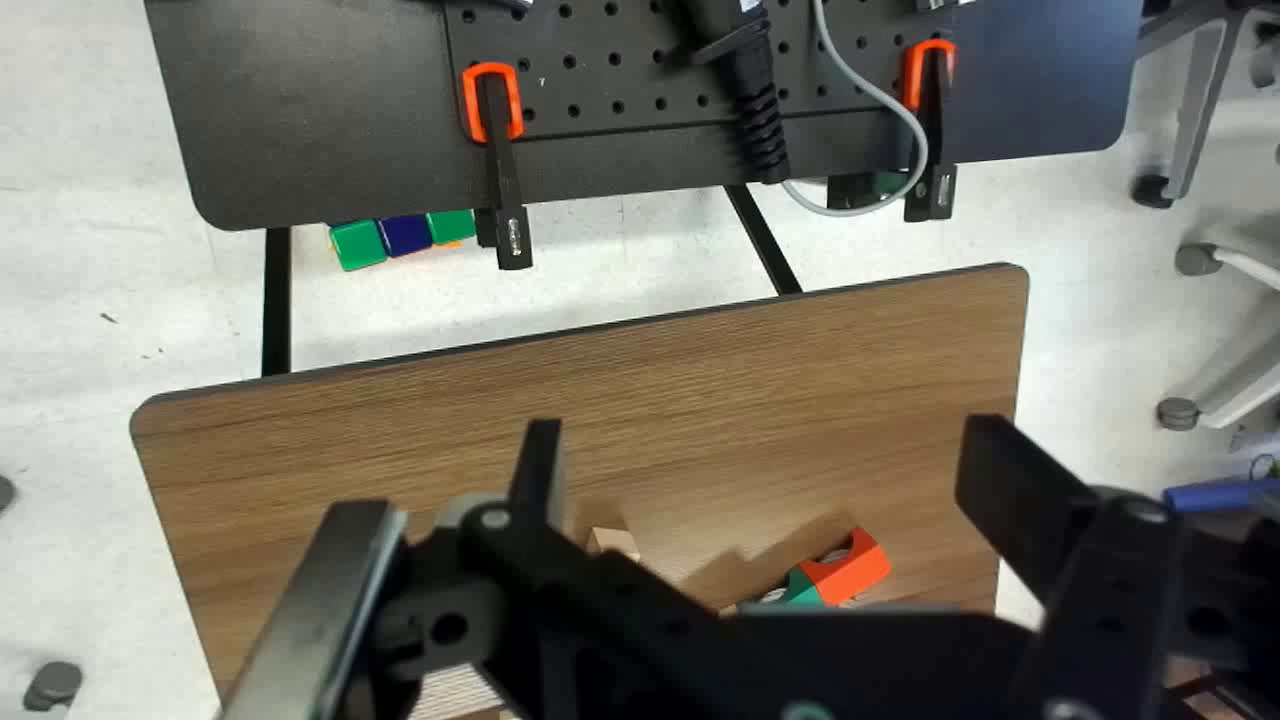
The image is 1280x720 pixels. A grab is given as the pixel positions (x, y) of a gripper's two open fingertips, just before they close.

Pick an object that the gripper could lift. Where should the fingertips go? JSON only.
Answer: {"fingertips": [[469, 167], [532, 160]]}

